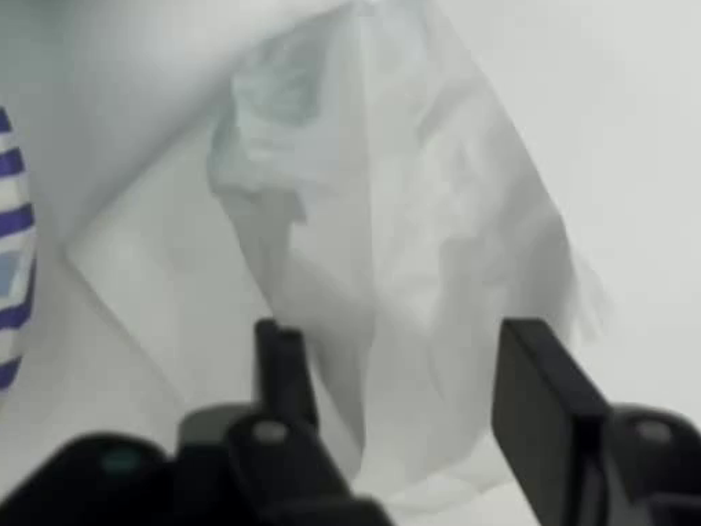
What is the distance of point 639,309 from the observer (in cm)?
27.0

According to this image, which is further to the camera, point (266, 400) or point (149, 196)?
point (149, 196)

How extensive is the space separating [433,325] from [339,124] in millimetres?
40

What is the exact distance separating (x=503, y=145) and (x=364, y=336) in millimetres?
46

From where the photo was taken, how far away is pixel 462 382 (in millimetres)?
187

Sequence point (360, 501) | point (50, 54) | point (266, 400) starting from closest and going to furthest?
point (360, 501), point (266, 400), point (50, 54)

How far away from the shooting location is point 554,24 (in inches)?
9.76

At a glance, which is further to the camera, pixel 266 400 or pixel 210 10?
pixel 210 10

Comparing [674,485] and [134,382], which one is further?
[134,382]

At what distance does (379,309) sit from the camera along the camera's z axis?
7.10 inches

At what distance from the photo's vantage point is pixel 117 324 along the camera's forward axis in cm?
23.9

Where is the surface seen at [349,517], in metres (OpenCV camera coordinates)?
(0.000, 0.026, 0.102)

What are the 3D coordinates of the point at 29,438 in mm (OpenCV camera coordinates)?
(-79, 43, 241)

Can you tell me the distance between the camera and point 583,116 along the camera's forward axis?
0.255 m

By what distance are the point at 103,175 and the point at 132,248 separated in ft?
0.064

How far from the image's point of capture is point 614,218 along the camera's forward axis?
0.263 m

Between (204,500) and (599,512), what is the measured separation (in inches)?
2.10

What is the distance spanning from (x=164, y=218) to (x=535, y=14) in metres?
0.100

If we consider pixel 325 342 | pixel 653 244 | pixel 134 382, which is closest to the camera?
pixel 325 342

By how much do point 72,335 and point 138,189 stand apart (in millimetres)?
40

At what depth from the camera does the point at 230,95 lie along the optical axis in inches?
8.47

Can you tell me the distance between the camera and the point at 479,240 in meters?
0.190

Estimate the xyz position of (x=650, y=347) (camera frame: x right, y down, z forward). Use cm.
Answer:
(7.6, 2.2, 27.3)
